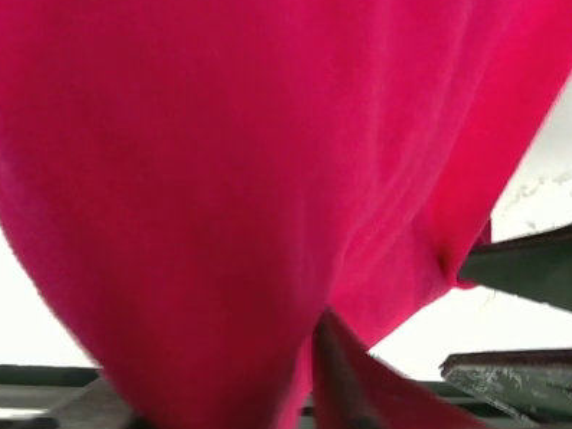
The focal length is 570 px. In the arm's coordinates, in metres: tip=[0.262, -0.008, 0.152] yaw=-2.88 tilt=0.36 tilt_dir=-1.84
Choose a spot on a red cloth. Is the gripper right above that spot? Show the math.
Red cloth: at (237, 117)
Spot straight below the gripper: (203, 123)
Offset right in the image ≈ -0.006 m (measured in the arm's xy plane; from this camera angle, the point appears right of the landing spot)
Offset up in the image ≈ 0.064 m
Image right, in the arm's axes = (cos(yaw), sin(yaw)) = (cos(-2.88), sin(-2.88)) = (-0.966, -0.259)
Image up, in the arm's axes = (-sin(yaw), cos(yaw)) = (0.259, -0.966)
Move = offset right * image right + offset up * image up = -0.006 * (-0.966, -0.259) + 0.064 * (0.259, -0.966) = (0.022, -0.060) m
Target = tip + move = (0.262, -0.008) + (0.022, -0.060) = (0.284, -0.068) m
Distance to move = sqrt(0.022^2 + (-0.060)^2) = 0.064 m
Lined up (within 0.02 m)? 0.064 >= 0.02, so no
